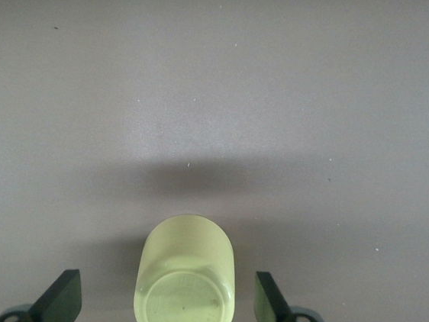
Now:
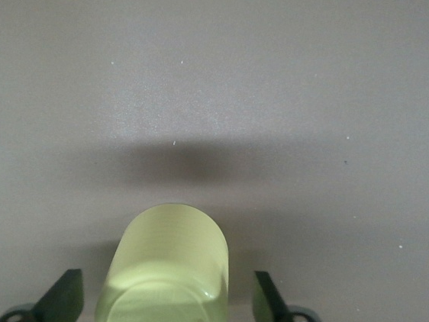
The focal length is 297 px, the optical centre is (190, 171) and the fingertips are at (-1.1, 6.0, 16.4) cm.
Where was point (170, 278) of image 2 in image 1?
[192, 269]
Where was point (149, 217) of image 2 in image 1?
[170, 225]
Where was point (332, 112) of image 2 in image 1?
[317, 139]
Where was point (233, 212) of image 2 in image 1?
[237, 221]
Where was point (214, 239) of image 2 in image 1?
[223, 242]
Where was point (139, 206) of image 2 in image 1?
[159, 217]
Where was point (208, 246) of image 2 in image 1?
[218, 247]
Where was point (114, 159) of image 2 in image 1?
[139, 177]
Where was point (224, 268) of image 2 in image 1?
[231, 267]
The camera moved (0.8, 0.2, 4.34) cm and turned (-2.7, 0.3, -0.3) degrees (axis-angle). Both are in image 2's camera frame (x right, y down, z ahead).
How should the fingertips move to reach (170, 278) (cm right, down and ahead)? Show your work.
In image 1: (192, 269)
Lens distortion: small
Without the rotation = (192, 269) rotated by (2.7, -0.3, 0.3) degrees = (190, 254)
Disparity in y = 254 - 278 = -24 px
Pixels from centre = 254 - 171 = 83 px
Depth = (focal length * move down - pixels from centre * move ahead) / disparity = (297 * 0.2 - 83 * 4.34) / (-24) = (59.4 - 360.22) / (-24) = -300.82 / (-24) = 12.5 cm
Right of the camera = (x - centre x) * depth / focal length = (170 - 190) * 12.5 / 297 = -0.8 cm
Down from the camera = (y - centre y) * depth / focal length = (278 - 171) * 12.5 / 297 = 4.5 cm
Offset = (right, down, depth) - fingertips = (-0.8, 4.5, 12.5) - (-1.1, 6.0, 16.4) = (0.3, -1.5, -3.9) cm
Between the fingers? no
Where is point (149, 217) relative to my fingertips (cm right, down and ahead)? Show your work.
In image 1: (170, 225)
Lens distortion: small
Without the rotation = (170, 225) rotated by (2.7, -0.3, 0.3) degrees = (168, 211)
Disparity in x = 168 - 149 = 19 px
Pixels from centre = 168 - 190 = -22 px
Depth = (focal length * move right - pixels from centre * move ahead) / disparity = (297 * 0.8 - (-22) * 4.34) / 19 = (237.6 - (-95.48)) / 19 = 333.08 / 19 = 17.5 cm
Right of the camera = (x - centre x) * depth / focal length = (149 - 190) * 17.5 / 297 = -2.4 cm
Down from the camera = (y - centre y) * depth / focal length = (217 - 171) * 17.5 / 297 = 2.7 cm
Offset = (right, down, depth) - fingertips = (-2.4, 2.7, 17.5) - (-1.1, 6.0, 16.4) = (-1.3, -3.3, 1.1) cm
Between the fingers? no
